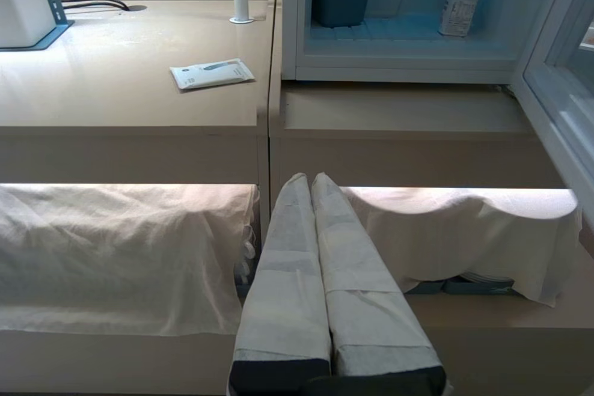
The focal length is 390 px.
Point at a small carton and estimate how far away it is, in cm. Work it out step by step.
Pixel: (458, 13)
Edge pixels: (442, 10), (473, 15)
Size in pixels = √((473 − 442)² + (15 − 10)²) = 31 px
Real size ≈ 4.7 cm
Depth = focal length × real size / size in pixels = 390 × 4.7 / 31 = 59.1 cm
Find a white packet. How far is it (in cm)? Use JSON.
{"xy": [211, 73], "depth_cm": 63.6}
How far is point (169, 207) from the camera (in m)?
0.83
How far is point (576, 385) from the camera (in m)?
1.03
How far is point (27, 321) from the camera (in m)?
0.86
